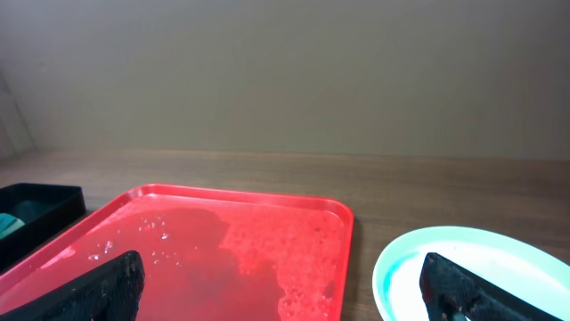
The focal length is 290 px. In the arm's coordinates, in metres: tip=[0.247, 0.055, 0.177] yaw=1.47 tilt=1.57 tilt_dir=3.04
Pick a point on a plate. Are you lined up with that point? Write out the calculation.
Plate: pixel (523, 270)
Going straight down, the gripper lands: below the image
Offset right in the image: about 0.238 m
Offset up in the image: about 0.154 m
Image right, in the arm's axes = (cos(yaw), sin(yaw)) = (cos(1.47), sin(1.47)) = (0.101, 0.995)
Image up, in the arm's axes = (-sin(yaw), cos(yaw)) = (-0.995, 0.101)
Move = offset right * image right + offset up * image up = 0.238 * (0.101, 0.995) + 0.154 * (-0.995, 0.101) = (-0.129, 0.252) m
Target = tip + move = (0.247, 0.055) + (-0.129, 0.252) = (0.118, 0.307) m
Length of the move = sqrt((-0.129)^2 + 0.252^2) = 0.283 m
Lined up (within 0.02 m)? 0.283 >= 0.02, so no
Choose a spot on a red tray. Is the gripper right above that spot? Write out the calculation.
Red tray: pixel (244, 251)
Going straight down, the gripper lands: below the image
Offset right in the image: about -0.066 m
Offset up in the image: about 0.219 m
Image right, in the arm's axes = (cos(yaw), sin(yaw)) = (cos(1.47), sin(1.47)) = (0.101, 0.995)
Image up, in the arm's axes = (-sin(yaw), cos(yaw)) = (-0.995, 0.101)
Move = offset right * image right + offset up * image up = -0.066 * (0.101, 0.995) + 0.219 * (-0.995, 0.101) = (-0.225, -0.044) m
Target = tip + move = (0.247, 0.055) + (-0.225, -0.044) = (0.022, 0.011) m
Length of the move = sqrt((-0.225)^2 + (-0.044)^2) = 0.229 m
Lined up (within 0.02 m)? 0.229 >= 0.02, so no
